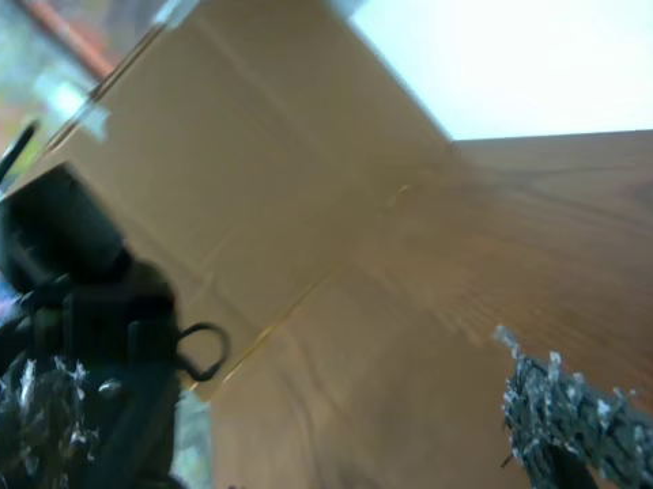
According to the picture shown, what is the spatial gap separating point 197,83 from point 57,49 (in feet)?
0.883

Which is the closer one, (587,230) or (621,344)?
(621,344)

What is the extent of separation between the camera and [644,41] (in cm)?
49.6

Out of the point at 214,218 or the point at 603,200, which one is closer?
the point at 603,200

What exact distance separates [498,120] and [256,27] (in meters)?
0.495

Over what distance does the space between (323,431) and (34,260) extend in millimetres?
485

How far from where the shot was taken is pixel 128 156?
85.1 cm

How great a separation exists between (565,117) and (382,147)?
37.7 cm

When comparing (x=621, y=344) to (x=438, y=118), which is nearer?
(x=621, y=344)

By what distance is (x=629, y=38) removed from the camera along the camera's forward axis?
0.506 metres

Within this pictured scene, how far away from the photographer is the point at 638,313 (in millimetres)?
428

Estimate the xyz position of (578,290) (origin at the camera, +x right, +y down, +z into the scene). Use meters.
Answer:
(0.264, 0.048, 0.491)

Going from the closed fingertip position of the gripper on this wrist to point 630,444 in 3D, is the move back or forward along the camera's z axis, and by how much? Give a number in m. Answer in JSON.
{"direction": "back", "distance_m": 0.027}

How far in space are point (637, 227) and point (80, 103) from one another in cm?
90.5

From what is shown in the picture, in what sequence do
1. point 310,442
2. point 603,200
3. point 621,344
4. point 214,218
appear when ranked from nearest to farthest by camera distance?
1. point 621,344
2. point 603,200
3. point 310,442
4. point 214,218

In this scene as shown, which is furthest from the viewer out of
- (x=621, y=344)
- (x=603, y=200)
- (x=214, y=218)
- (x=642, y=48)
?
(x=214, y=218)

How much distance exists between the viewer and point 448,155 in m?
0.972

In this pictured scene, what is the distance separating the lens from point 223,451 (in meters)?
0.768

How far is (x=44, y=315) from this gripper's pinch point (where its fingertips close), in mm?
139

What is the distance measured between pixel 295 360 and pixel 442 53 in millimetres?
601

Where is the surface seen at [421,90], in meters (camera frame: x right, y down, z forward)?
(0.193, -0.321, 0.936)

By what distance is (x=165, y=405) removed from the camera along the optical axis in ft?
0.550

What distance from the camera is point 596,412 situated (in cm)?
7.4

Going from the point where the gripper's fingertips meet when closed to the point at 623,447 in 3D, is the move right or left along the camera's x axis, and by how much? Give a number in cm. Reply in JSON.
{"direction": "right", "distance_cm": 5.3}

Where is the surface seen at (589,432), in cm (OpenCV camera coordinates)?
(4.2, 3.1, 7.6)

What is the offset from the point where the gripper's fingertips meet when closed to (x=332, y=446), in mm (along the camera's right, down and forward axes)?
(16, 231, 488)

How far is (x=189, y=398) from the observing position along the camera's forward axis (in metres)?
0.983
